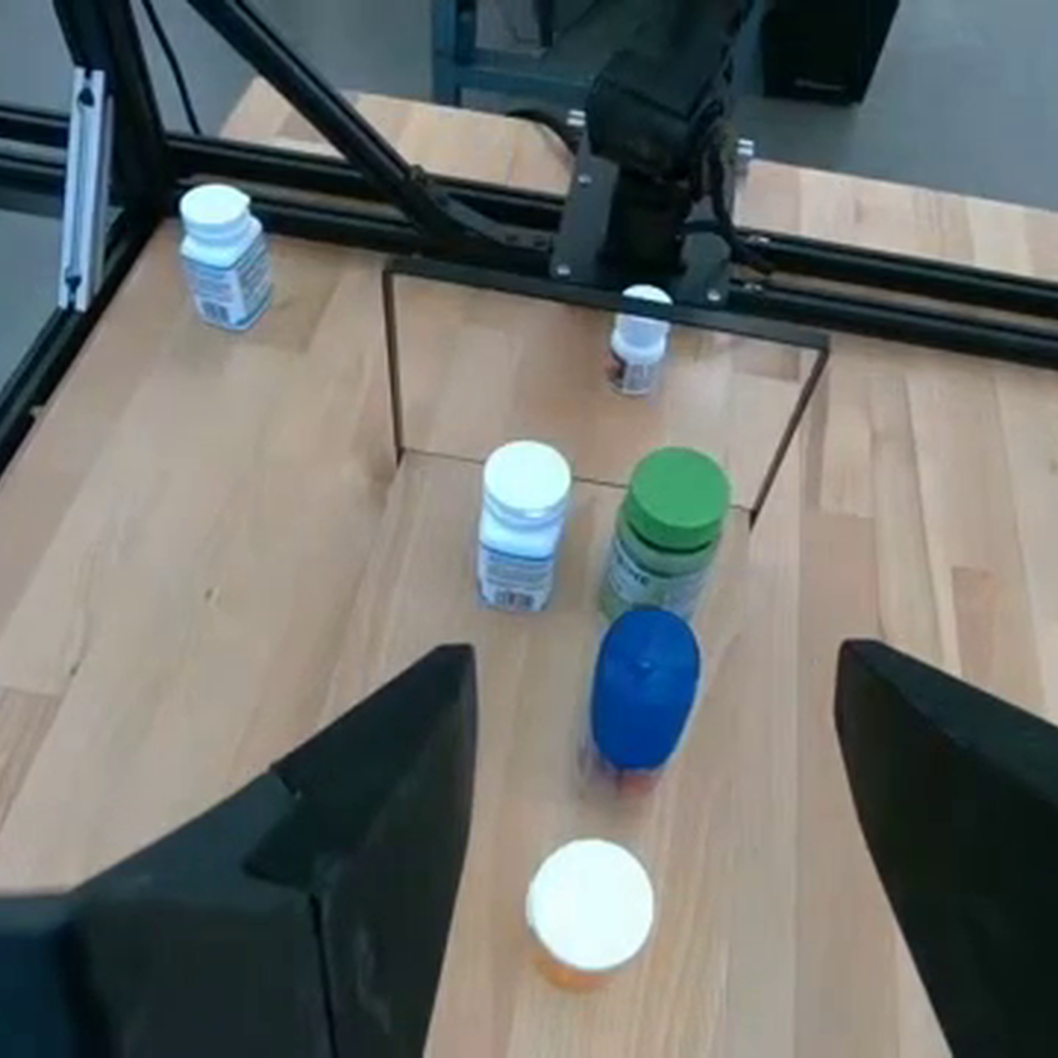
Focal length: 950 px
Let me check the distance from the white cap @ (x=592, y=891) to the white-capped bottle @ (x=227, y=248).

about 17.8 inches

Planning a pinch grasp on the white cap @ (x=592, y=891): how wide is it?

about 1.8 inches

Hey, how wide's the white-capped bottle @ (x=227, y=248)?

about 2.0 inches

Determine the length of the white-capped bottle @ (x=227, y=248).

about 3.5 inches

